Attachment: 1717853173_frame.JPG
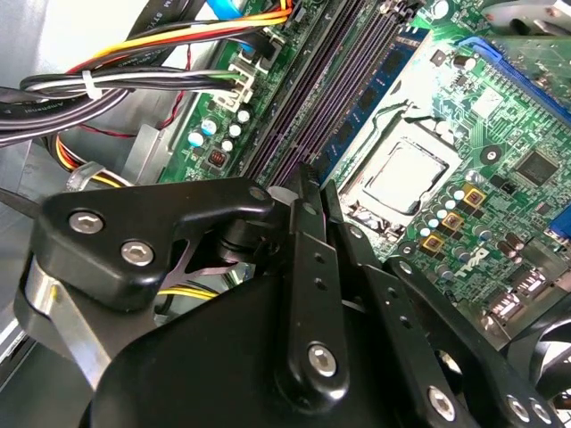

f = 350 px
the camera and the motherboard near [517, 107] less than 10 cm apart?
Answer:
no
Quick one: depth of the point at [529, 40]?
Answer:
13.1 cm
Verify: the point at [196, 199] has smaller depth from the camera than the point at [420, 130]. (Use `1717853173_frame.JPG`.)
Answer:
yes
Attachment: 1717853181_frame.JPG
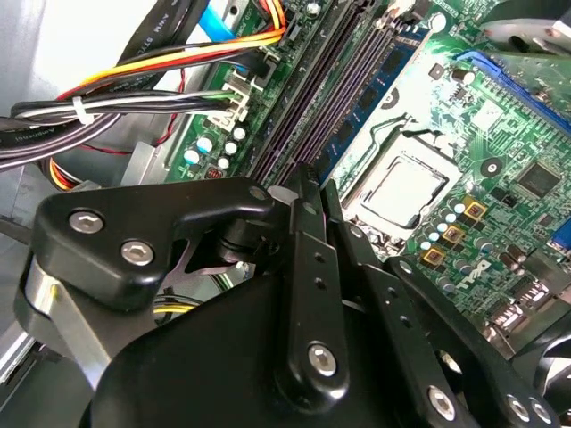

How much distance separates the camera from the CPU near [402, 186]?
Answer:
19.5 cm
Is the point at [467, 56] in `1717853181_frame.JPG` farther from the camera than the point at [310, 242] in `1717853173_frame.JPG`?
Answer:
yes
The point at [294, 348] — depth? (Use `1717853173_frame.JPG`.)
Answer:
6.5 cm
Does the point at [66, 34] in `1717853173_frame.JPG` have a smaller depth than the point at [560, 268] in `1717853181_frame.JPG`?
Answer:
yes
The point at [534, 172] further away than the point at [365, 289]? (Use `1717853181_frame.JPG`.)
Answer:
yes
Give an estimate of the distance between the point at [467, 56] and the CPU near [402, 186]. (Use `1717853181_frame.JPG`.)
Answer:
7.0 cm
